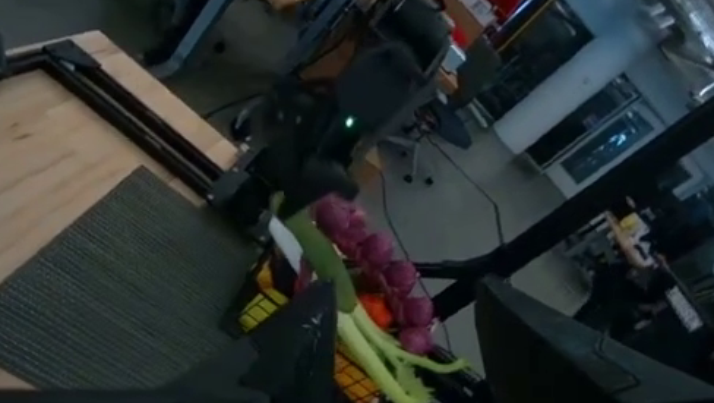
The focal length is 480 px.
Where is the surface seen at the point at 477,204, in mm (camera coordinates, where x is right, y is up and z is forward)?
(1209, -32, 4709)

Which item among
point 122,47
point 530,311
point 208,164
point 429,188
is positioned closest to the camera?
point 530,311

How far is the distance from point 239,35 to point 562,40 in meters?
3.549

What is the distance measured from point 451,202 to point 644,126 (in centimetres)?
270.0

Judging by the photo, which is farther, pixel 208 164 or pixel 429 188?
pixel 429 188

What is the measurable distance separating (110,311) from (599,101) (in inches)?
226.81

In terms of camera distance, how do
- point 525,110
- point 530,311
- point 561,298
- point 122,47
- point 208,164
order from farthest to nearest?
1. point 525,110
2. point 561,298
3. point 122,47
4. point 208,164
5. point 530,311

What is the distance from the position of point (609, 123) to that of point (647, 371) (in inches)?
237.44

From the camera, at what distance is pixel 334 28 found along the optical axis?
264.6cm

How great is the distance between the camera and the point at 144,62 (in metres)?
2.515

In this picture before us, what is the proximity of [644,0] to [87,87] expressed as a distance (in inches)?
222.69

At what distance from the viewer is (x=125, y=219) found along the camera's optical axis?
65.2cm

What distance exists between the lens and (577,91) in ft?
17.380

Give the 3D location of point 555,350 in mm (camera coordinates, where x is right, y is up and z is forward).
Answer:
(30, -23, 70)

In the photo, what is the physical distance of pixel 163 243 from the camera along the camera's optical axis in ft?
2.198

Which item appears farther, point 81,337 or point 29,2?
point 29,2

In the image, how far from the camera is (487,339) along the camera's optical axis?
0.313 feet

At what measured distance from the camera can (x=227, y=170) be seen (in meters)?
0.853

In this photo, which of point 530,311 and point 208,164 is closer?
point 530,311

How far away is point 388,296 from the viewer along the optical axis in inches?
27.03

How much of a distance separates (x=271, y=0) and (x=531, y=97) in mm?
4070

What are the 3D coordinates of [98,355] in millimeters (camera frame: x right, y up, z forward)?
(-279, -167, 510)

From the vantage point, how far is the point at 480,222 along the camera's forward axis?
174.15 inches
